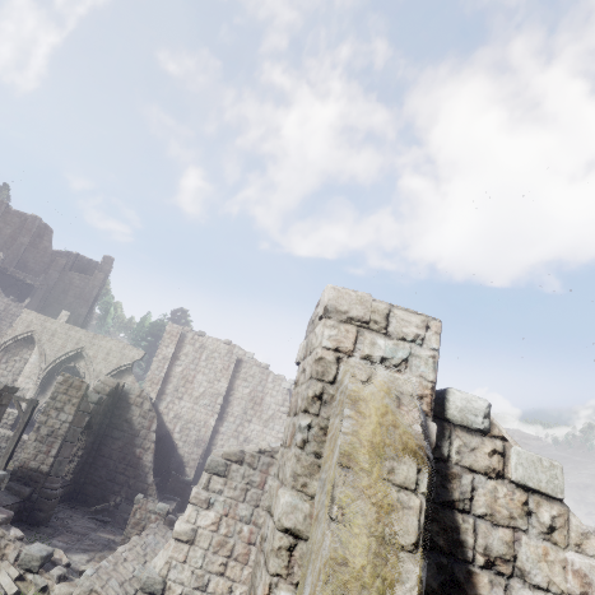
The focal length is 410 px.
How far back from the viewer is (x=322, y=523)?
11.9 ft

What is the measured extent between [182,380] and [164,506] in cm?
1710

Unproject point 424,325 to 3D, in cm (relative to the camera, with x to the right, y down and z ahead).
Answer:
(141, 31, 480)

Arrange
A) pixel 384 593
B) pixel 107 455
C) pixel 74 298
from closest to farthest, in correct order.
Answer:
pixel 384 593, pixel 107 455, pixel 74 298

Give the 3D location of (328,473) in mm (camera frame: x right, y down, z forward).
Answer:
(260, 1636, 3958)

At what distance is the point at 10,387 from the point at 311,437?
45.4 feet

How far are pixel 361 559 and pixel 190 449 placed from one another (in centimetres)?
3030

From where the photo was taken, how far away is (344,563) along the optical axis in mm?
3065

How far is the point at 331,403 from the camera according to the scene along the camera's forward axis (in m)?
4.38

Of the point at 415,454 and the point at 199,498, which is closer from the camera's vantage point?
the point at 415,454

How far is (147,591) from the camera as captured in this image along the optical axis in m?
11.2

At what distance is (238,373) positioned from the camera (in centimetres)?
3308

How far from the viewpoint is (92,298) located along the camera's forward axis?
50.6m

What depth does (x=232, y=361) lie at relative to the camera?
3290 centimetres

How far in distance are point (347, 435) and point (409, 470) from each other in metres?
0.56

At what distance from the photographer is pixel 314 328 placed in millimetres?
5307

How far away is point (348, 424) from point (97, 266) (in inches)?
2581

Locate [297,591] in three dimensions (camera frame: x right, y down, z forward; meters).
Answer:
(-0.03, 2.59, 3.77)

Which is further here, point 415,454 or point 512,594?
point 512,594

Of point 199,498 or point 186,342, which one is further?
point 186,342

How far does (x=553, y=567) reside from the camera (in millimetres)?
4440

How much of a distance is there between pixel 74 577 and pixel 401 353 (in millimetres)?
12764

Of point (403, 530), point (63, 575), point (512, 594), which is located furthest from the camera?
point (63, 575)
